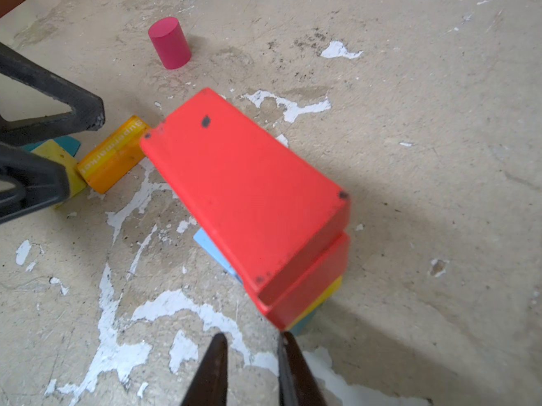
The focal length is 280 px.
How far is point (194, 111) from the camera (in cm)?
8.7
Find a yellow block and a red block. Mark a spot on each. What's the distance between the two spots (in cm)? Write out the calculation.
Yellow block: pixel (115, 157), depth ~ 20.1 cm
Red block: pixel (271, 210), depth ~ 6.4 cm
Offset across the image ~ 10.6 cm
Depth offset = 20.1 - 6.4 = 13.7 cm
Straight-line distance = sqrt(offset across the image**2 + depth offset**2) = sqrt(10.6**2 + 13.7**2) = 17.3 cm
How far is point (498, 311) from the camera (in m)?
0.117
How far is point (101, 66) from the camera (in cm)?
30.1
